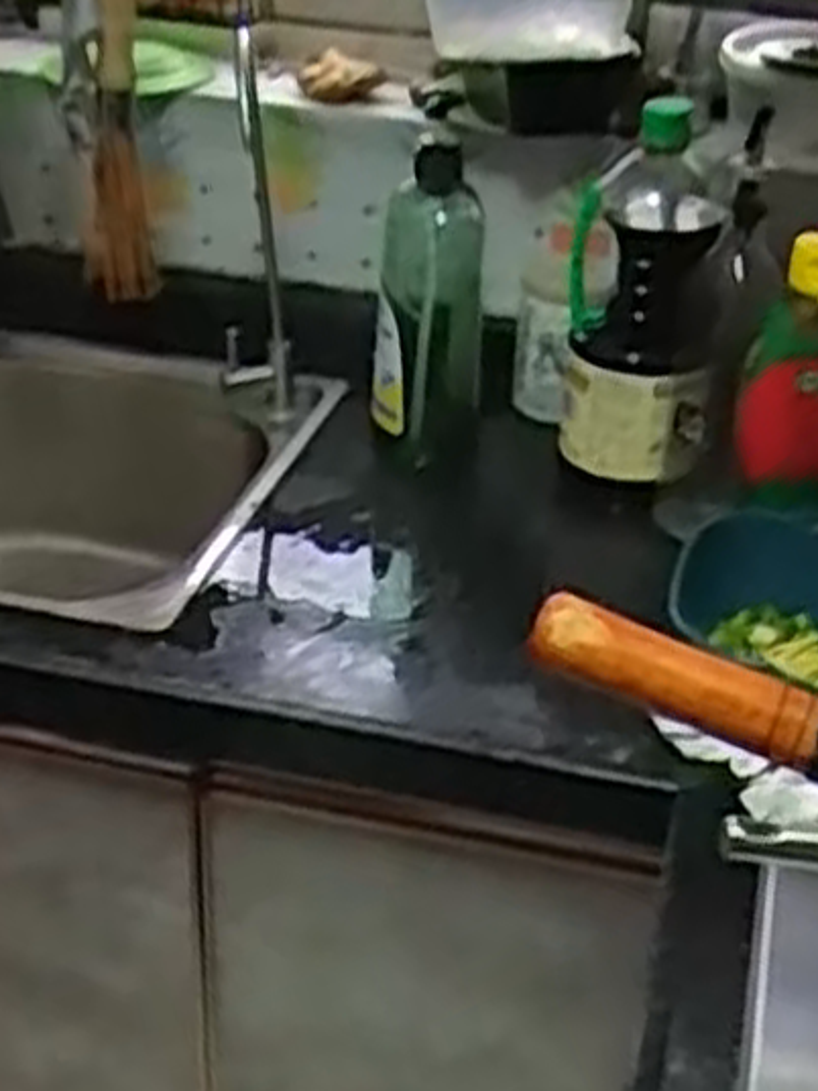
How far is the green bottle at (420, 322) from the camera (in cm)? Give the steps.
Edges: (434, 135), (422, 467)
True size ≈ 24.8 cm
Apparent size = √((434 − 422)² + (467 − 135)²) = 332 px
Focal length ≈ 1590 px
Depth = focal length × true size ÷ apparent size = 1590 × 24.8 ÷ 332 = 118.8 cm
